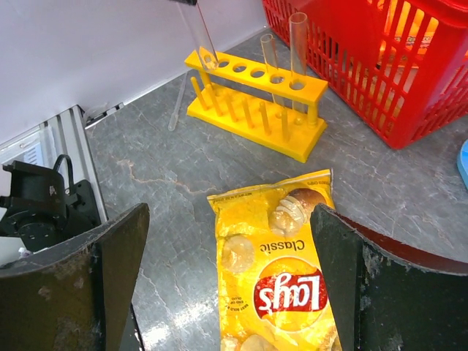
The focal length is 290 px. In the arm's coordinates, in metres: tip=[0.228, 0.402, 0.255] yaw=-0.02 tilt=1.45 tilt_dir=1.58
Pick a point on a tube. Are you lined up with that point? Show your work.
Tube: at (191, 12)
Going straight down, the gripper lands at: (270, 291)
Error right in the picture: about -0.036 m
Error up in the picture: about 0.208 m
Picture right, in the arm's axes = (cos(yaw), sin(yaw)) = (cos(-0.02), sin(-0.02)) = (1.000, -0.020)
Picture up, in the arm's axes = (-sin(yaw), cos(yaw)) = (0.020, 1.000)
Move = error right * picture right + error up * picture up = -0.036 * (1.000, -0.020) + 0.208 * (0.020, 1.000) = (-0.032, 0.209) m
New position = tip + move = (0.228, 0.402) + (-0.032, 0.209) = (0.196, 0.611) m
Length of the move = sqrt((-0.032)^2 + 0.209^2) = 0.211 m
Lined up (within 0.02 m)? 0.211 >= 0.02, so no
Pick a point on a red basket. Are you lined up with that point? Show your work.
Red basket: at (406, 93)
Going straight down, the gripper lands at: (270, 291)
Error right in the picture: about 0.173 m
Error up in the picture: about 0.173 m
Picture right, in the arm's axes = (cos(yaw), sin(yaw)) = (cos(-0.02), sin(-0.02)) = (1.000, -0.020)
Picture up, in the arm's axes = (-sin(yaw), cos(yaw)) = (0.020, 1.000)
Move = error right * picture right + error up * picture up = 0.173 * (1.000, -0.020) + 0.173 * (0.020, 1.000) = (0.176, 0.170) m
New position = tip + move = (0.228, 0.402) + (0.176, 0.170) = (0.404, 0.572) m
Length of the move = sqrt(0.176^2 + 0.170^2) = 0.245 m
Lined up (within 0.02 m)? 0.245 >= 0.02, so no
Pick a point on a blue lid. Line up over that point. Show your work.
Blue lid: at (462, 162)
Going straight down, the gripper lands at: (270, 291)
Error right in the picture: about 0.256 m
Error up in the picture: about 0.140 m
Picture right, in the arm's axes = (cos(yaw), sin(yaw)) = (cos(-0.02), sin(-0.02)) = (1.000, -0.020)
Picture up, in the arm's axes = (-sin(yaw), cos(yaw)) = (0.020, 1.000)
Move = error right * picture right + error up * picture up = 0.256 * (1.000, -0.020) + 0.140 * (0.020, 1.000) = (0.259, 0.135) m
New position = tip + move = (0.228, 0.402) + (0.259, 0.135) = (0.487, 0.537) m
Length of the move = sqrt(0.259^2 + 0.135^2) = 0.292 m
Lined up before moving (within 0.02 m)? 0.292 >= 0.02, so no
